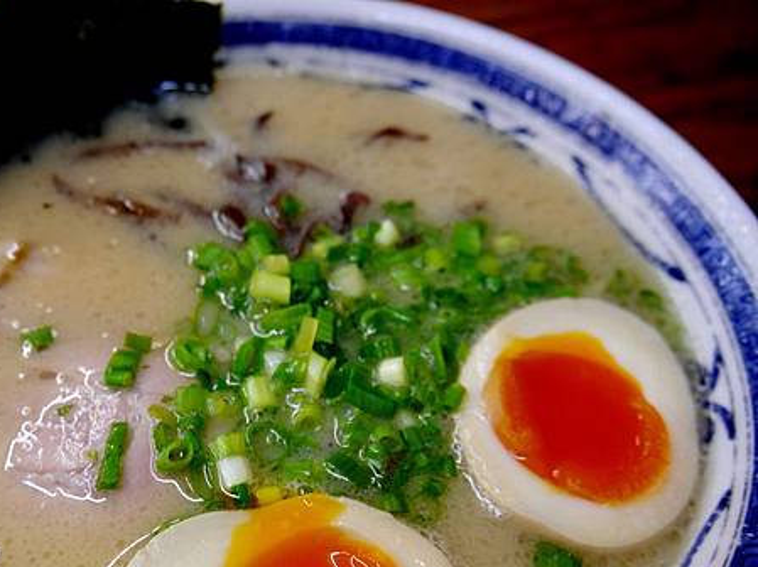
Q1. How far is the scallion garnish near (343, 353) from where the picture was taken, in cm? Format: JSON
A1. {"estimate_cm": 26.5}

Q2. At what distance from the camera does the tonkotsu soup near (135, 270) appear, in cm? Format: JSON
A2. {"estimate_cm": 27.9}

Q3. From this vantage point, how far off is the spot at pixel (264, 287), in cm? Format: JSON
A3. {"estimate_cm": 26.7}

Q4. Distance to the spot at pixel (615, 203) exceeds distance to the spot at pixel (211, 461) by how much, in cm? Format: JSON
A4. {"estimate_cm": 4.3}

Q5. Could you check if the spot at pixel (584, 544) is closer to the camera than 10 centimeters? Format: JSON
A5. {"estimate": false}

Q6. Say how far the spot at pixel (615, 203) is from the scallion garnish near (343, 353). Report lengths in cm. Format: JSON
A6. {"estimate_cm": 6.9}

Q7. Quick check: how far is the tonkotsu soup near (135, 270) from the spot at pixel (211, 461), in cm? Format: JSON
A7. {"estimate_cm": 4.9}

